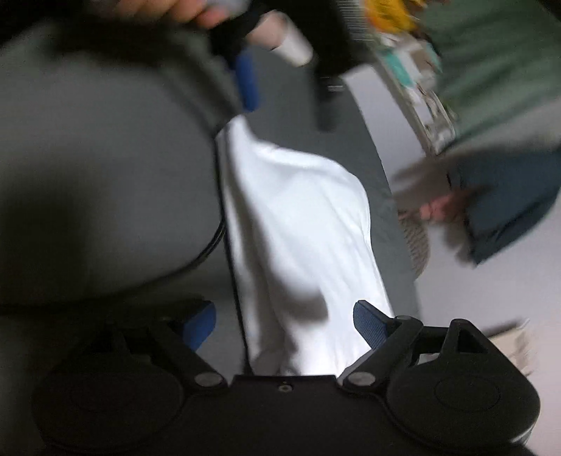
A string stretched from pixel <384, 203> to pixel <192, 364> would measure 52.1 centimeters.
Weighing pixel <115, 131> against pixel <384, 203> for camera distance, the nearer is pixel <115, 131>.
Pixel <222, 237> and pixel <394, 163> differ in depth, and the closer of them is pixel <222, 237>.
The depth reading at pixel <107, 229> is 11.9 centimeters.
